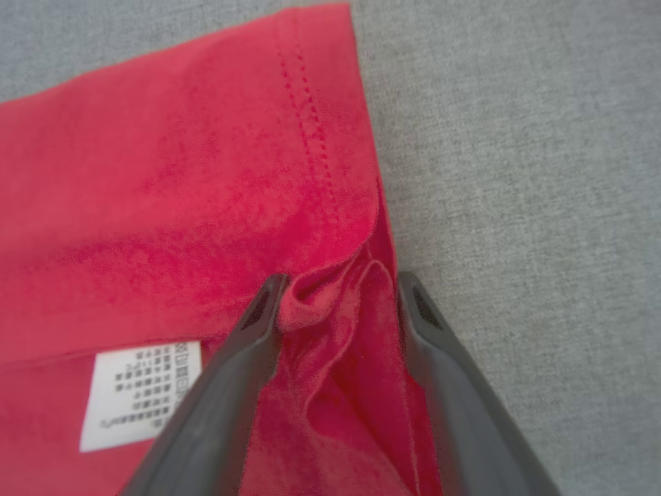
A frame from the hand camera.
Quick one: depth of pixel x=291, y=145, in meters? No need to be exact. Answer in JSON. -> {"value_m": 0.09}
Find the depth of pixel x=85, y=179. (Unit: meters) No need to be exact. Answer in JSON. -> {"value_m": 0.11}
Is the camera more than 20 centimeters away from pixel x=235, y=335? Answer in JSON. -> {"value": false}
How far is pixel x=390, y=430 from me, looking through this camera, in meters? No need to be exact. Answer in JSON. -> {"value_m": 0.09}
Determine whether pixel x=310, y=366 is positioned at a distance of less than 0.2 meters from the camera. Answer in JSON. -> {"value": true}
